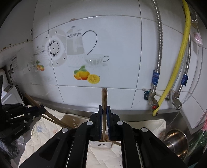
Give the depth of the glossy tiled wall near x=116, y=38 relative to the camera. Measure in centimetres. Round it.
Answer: about 20 centimetres
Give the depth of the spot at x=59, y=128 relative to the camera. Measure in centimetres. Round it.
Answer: about 35 centimetres
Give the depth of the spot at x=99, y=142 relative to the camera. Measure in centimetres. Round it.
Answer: about 23 centimetres
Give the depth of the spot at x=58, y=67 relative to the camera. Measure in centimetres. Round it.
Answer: about 27 centimetres
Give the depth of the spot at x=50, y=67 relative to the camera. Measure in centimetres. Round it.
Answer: about 28 centimetres
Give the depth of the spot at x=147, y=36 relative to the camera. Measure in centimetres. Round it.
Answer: about 18 centimetres
